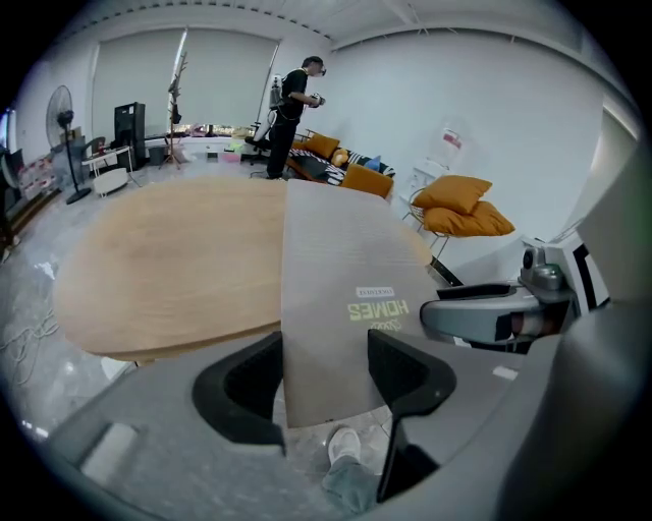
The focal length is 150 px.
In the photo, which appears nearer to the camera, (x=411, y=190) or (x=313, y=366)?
(x=313, y=366)

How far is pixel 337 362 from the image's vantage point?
0.092 metres

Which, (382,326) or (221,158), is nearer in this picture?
(382,326)

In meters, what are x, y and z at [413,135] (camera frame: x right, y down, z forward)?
(0.944, -1.344, 1.273)

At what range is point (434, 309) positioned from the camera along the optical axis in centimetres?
11.5

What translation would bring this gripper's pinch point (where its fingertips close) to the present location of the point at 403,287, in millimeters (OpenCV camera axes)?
(61, -29, 17)

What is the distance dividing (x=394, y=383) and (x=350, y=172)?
1517 millimetres

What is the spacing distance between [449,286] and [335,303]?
161.6 centimetres

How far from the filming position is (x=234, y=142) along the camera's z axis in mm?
2253

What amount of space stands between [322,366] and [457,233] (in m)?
0.983

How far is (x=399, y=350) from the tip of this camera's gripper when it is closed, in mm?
57

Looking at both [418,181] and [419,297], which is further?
[418,181]

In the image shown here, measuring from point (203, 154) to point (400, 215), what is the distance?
3.489 metres

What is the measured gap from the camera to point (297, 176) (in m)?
2.332

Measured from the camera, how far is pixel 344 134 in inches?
81.71

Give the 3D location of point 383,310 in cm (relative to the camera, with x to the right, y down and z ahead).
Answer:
(4.5, 4.0, 11.4)

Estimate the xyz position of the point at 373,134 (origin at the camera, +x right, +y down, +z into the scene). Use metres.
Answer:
(0.632, -1.662, 1.674)

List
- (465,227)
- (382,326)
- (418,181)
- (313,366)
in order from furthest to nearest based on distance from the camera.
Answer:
(418,181) → (465,227) → (382,326) → (313,366)

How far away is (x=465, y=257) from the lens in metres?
1.126

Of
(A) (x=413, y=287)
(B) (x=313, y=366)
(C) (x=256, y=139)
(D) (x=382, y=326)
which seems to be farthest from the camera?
(C) (x=256, y=139)

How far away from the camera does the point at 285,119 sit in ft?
4.714

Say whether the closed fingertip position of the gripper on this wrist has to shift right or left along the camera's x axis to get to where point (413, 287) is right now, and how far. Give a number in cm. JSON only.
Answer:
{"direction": "right", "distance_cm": 7.1}

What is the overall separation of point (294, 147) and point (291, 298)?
297.5cm

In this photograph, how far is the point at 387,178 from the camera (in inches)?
59.18

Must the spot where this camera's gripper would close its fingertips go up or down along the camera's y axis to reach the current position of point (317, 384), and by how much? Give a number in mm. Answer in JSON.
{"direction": "down", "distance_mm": 25}

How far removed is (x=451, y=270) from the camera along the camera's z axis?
4.072 ft

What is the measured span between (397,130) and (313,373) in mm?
2222
